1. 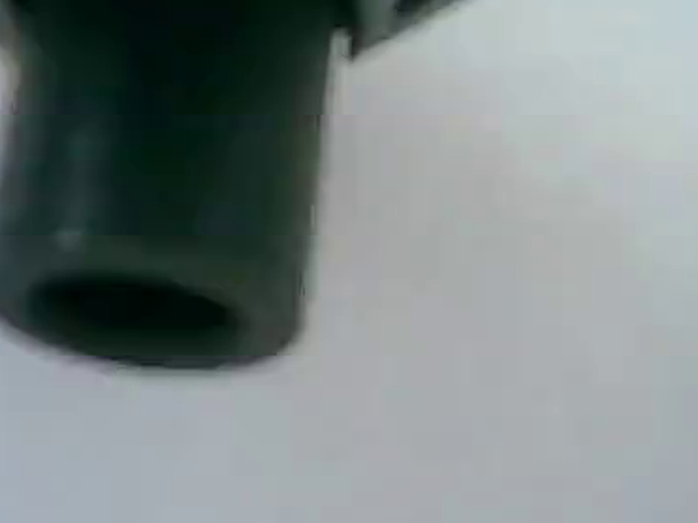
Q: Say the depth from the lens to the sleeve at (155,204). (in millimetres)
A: Maybe 68 millimetres.
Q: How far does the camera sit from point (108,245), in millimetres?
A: Its depth is about 67 millimetres.
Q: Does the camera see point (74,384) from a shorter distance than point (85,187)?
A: No
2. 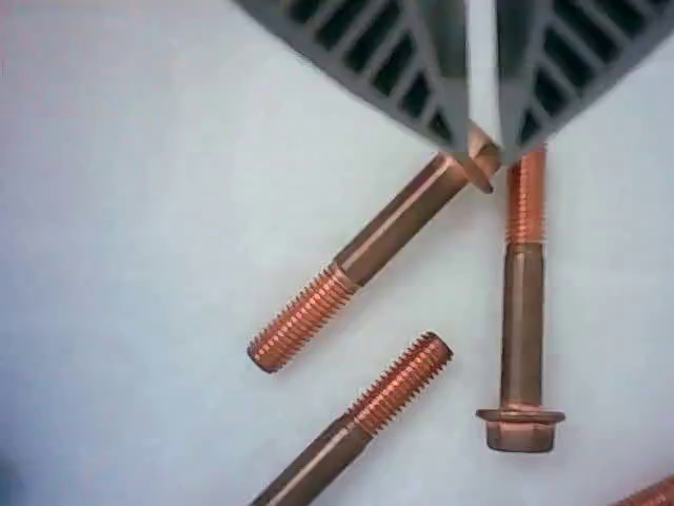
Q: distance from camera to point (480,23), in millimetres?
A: Point (480,23) sits about 210 millimetres away.
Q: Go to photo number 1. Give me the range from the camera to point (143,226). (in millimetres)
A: I'd say 67 millimetres.
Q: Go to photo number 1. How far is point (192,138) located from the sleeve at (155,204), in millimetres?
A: roughly 6 millimetres
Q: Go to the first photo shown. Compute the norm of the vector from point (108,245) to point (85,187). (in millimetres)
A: Roughly 5 millimetres.
